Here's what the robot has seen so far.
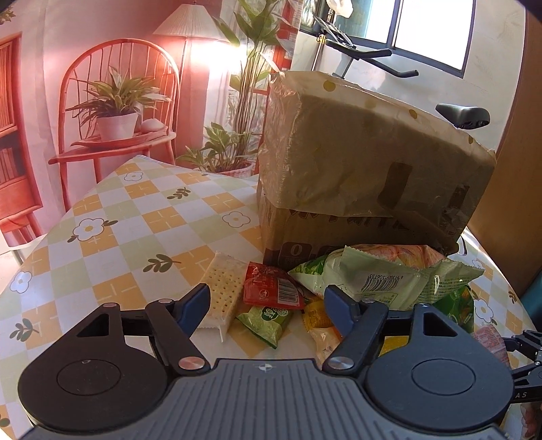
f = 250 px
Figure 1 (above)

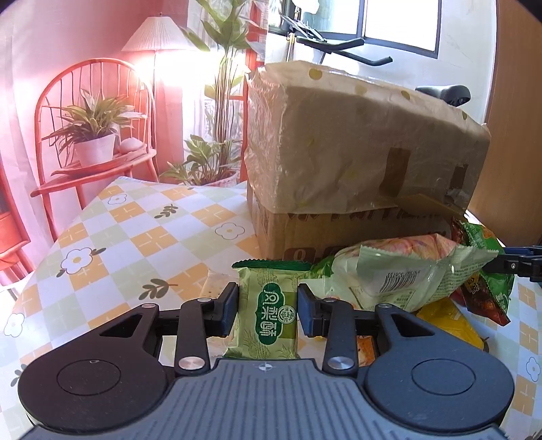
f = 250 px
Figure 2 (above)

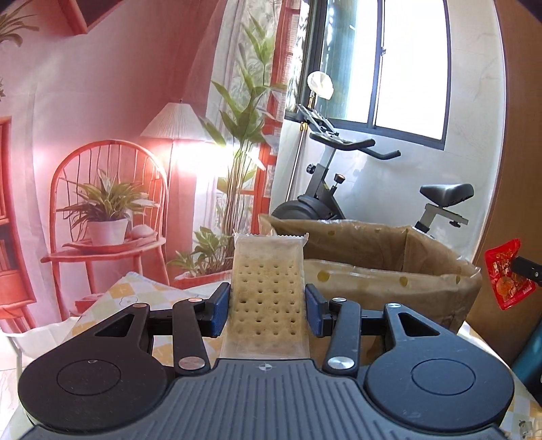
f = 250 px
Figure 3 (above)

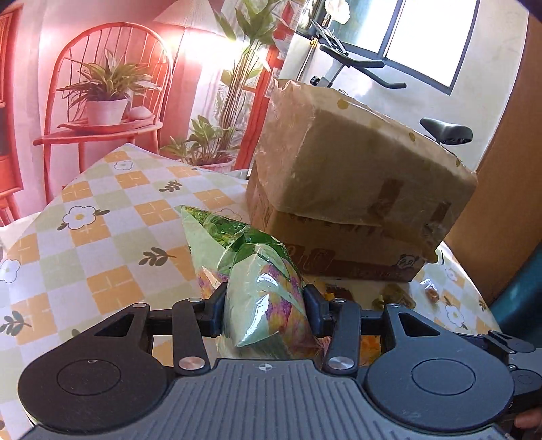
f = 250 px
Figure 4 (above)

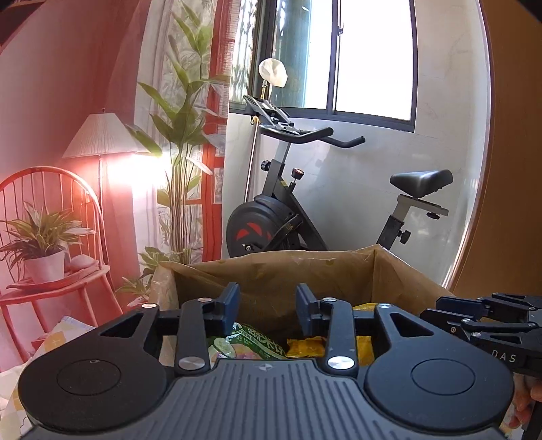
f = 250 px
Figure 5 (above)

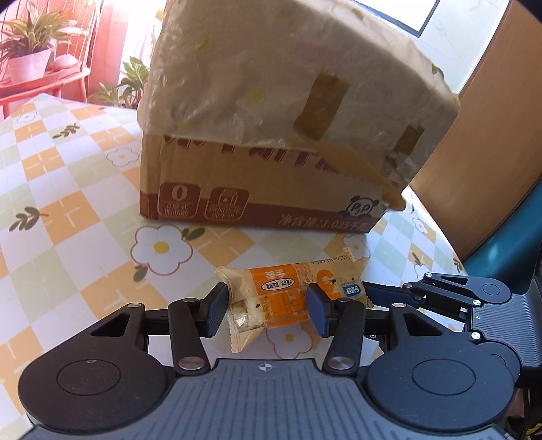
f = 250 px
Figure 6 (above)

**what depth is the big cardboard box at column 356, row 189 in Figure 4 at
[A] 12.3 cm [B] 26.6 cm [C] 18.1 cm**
[B]

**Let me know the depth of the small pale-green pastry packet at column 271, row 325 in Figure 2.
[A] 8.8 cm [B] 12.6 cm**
[B]

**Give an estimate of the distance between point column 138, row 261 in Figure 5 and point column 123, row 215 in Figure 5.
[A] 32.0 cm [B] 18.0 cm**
[B]

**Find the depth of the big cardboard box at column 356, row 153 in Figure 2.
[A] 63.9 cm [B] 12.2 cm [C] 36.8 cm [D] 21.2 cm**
[D]

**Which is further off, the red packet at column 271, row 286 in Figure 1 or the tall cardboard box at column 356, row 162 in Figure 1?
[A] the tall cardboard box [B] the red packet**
[B]

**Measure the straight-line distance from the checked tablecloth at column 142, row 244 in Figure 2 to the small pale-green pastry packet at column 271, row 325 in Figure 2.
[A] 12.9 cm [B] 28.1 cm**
[B]

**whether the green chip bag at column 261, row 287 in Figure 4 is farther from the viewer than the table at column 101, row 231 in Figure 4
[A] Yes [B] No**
[B]

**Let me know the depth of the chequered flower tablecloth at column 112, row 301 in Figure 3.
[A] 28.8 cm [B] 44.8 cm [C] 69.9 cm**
[B]

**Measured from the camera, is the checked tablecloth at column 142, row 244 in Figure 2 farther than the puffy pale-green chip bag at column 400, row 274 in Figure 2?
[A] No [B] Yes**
[B]

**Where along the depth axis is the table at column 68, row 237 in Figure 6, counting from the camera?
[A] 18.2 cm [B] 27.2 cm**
[A]

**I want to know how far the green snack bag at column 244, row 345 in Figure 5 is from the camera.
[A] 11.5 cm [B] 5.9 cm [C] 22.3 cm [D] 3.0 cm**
[C]

